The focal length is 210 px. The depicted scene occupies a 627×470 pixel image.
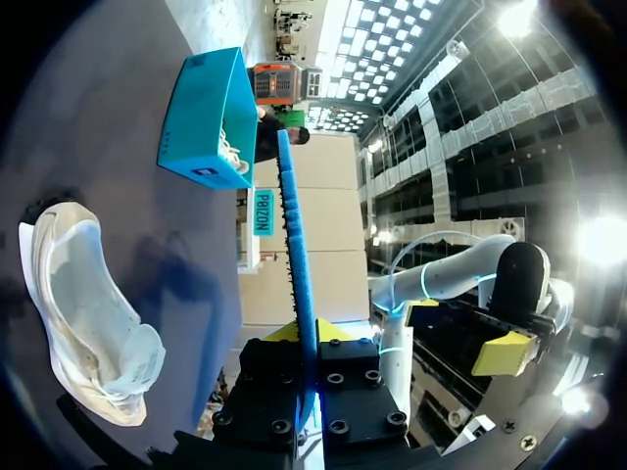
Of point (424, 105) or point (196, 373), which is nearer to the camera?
point (196, 373)

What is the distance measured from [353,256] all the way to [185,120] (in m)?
2.21

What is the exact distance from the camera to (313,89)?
2.85 metres

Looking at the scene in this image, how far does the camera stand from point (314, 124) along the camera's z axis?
7.05 metres

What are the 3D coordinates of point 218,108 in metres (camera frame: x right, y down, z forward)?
(-0.176, -0.250, 0.306)

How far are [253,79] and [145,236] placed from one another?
140.13 inches

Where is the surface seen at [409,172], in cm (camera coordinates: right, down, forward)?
(302.7, -207.2, 564.6)

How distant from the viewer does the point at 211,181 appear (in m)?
0.52

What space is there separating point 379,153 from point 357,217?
19.586ft

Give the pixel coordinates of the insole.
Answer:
(295, 246)

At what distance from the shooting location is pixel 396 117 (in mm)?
5887

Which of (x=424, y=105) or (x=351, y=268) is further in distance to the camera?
(x=424, y=105)

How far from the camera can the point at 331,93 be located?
231.02 inches

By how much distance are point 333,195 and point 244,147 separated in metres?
1.86

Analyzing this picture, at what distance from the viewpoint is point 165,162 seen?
309mm

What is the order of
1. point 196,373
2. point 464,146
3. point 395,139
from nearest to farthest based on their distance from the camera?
point 196,373 → point 464,146 → point 395,139

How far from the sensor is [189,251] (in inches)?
18.81

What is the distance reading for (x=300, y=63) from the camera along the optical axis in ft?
14.59
